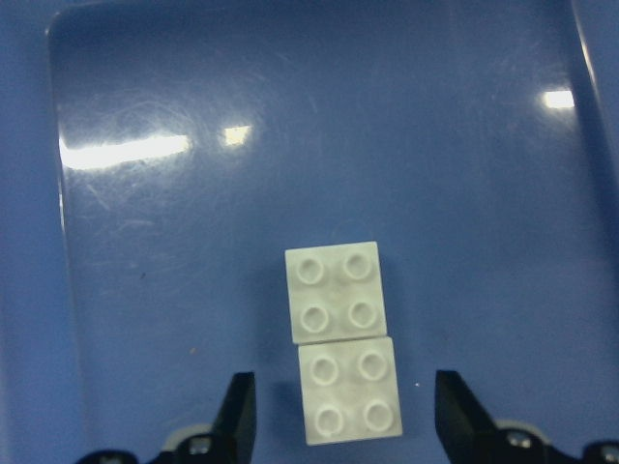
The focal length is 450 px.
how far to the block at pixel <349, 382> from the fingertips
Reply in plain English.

The block at pixel <349, 382> lies roughly 1.2cm from the fingertips.

